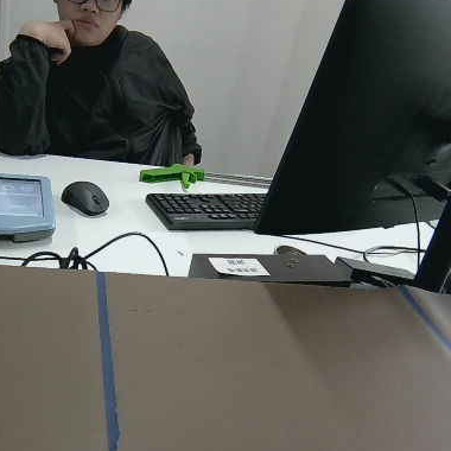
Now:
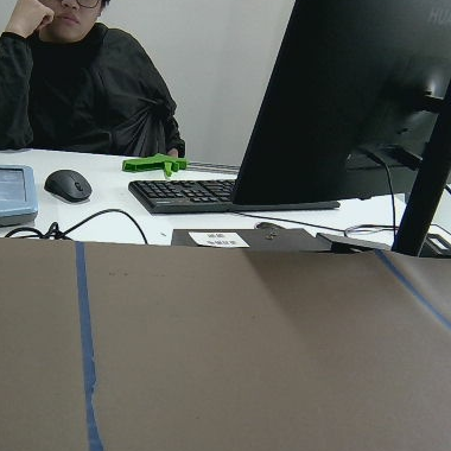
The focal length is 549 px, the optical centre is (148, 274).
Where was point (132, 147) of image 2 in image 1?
[149, 154]
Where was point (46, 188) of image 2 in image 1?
[63, 199]
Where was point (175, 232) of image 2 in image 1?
[194, 257]
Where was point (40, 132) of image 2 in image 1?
[57, 137]
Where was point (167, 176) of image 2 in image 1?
[185, 188]
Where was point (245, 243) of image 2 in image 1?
[265, 271]
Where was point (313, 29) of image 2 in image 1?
[348, 64]
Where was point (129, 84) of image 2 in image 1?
[148, 90]
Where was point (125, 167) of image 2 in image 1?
[142, 178]
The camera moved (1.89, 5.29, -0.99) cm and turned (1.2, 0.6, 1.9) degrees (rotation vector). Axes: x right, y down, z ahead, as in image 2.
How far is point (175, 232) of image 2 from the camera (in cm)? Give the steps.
In image 1: (194, 257)
Lens distortion: small
Without the rotation = (194, 257) rotated by (-1.2, -0.6, -1.9) degrees = (188, 267)
Shift in y = 267 - 232 = 35 px
Pixels from centre = 267 - 274 = -7 px
Depth = (focal length × move down - pixels from centre × move ahead) / shift = (549 × 5.29 - (-7) × (-0.99)) / 35 = (2904.21 - 6.93) / 35 = 2897.28 / 35 = 82.8 cm
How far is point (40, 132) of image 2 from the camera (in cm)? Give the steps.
In image 1: (57, 137)
Lens distortion: small
Without the rotation = (57, 137) rotated by (-1.2, -0.6, -1.9) degrees = (47, 152)
Shift in y = 152 - 132 = 20 px
Pixels from centre = 152 - 274 = -122 px
Depth = (focal length × move down - pixels from centre × move ahead) / shift = (549 × 5.29 - (-122) × (-0.99)) / 20 = (2904.21 - 120.78) / 20 = 2783.43 / 20 = 139.2 cm
